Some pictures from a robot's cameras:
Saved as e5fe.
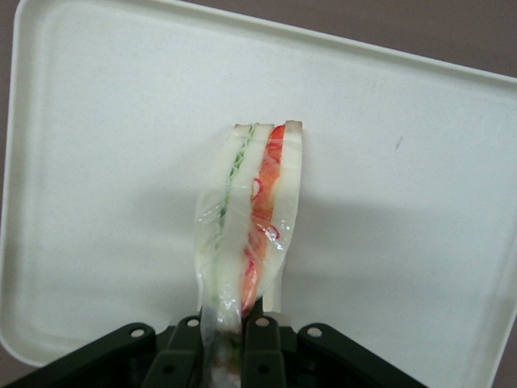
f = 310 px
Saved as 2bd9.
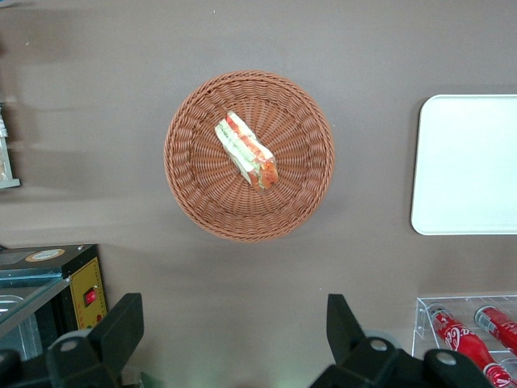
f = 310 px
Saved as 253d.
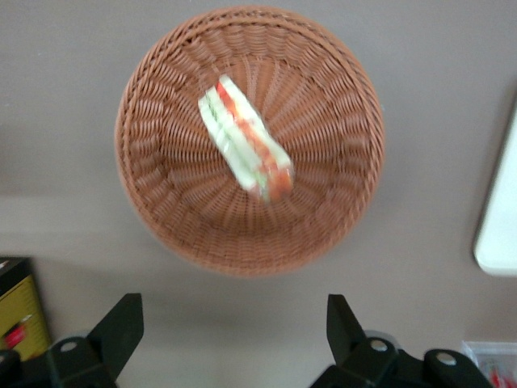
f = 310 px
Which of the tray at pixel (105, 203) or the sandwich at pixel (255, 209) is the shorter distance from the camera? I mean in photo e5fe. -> The sandwich
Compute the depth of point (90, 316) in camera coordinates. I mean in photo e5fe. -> 233mm
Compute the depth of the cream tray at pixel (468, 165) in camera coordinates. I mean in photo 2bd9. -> 595mm
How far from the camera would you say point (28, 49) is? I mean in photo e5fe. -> 201mm
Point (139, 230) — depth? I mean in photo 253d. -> 430mm
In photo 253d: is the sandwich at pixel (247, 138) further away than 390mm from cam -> No
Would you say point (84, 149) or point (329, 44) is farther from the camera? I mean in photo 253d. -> Point (84, 149)
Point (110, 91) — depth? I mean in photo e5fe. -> 209mm
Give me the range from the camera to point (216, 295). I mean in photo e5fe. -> 127mm
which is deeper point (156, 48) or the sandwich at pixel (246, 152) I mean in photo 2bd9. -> Point (156, 48)
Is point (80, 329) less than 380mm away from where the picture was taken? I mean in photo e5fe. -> Yes
